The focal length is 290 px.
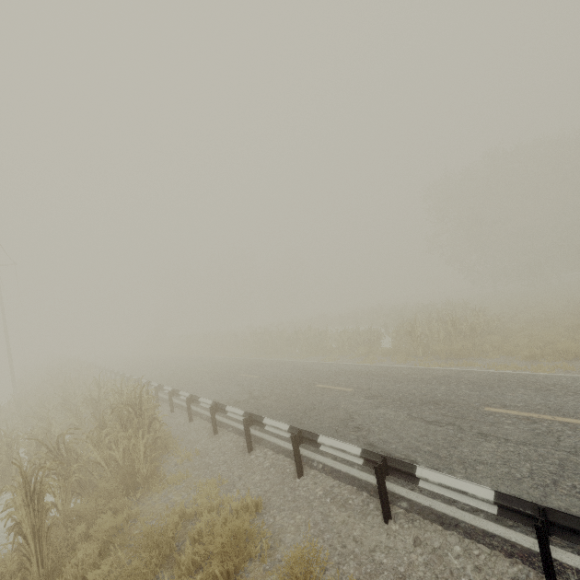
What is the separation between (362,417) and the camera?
26.3 feet

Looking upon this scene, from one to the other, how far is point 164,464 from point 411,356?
438 inches

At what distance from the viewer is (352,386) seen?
10786mm

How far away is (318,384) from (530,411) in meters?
6.72

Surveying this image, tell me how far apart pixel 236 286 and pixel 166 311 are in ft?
53.2

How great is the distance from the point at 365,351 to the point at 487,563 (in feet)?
42.0

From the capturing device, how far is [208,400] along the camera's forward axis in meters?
10.0

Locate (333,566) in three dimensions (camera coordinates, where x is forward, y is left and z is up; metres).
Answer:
(4.05, -0.59, -3.79)

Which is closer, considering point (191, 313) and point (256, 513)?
point (256, 513)

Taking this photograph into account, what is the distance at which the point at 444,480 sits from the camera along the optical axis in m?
4.14

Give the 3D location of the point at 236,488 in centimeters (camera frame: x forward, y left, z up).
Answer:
(624, 114, -419)

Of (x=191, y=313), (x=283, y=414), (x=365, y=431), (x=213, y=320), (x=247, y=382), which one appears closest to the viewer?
(x=365, y=431)

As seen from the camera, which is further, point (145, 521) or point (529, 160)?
point (529, 160)

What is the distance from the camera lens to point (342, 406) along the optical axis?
9.03 m

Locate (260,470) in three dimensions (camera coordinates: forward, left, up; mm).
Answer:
(6749, 691, -4140)

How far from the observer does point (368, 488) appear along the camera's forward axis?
5.37 metres

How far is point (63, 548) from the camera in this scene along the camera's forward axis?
16.2 feet

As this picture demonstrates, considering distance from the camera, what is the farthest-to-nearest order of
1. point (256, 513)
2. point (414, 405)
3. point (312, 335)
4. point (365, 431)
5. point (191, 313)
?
point (191, 313) → point (312, 335) → point (414, 405) → point (365, 431) → point (256, 513)

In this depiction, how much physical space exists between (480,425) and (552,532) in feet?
11.4

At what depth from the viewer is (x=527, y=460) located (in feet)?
16.9
